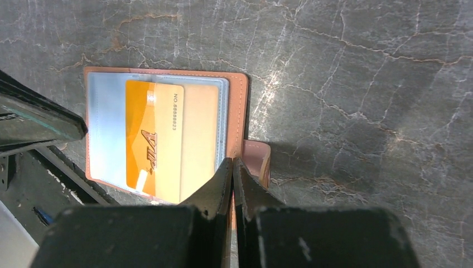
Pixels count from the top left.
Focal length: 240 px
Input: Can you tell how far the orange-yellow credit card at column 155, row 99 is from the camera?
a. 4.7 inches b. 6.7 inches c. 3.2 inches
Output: b
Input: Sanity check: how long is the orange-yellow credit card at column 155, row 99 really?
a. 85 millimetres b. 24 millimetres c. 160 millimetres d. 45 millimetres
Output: a
